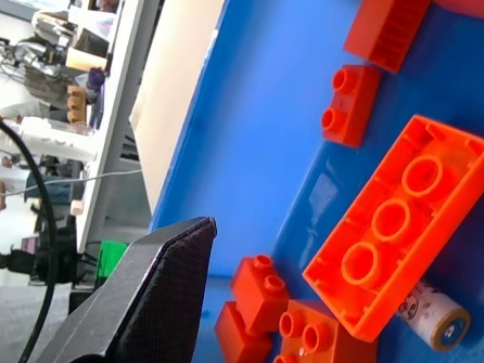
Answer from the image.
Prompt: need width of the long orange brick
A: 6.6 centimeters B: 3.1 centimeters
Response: B

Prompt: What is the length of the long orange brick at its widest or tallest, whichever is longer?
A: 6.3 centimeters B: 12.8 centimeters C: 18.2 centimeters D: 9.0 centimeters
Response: A

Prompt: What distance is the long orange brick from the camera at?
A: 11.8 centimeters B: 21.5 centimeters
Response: A

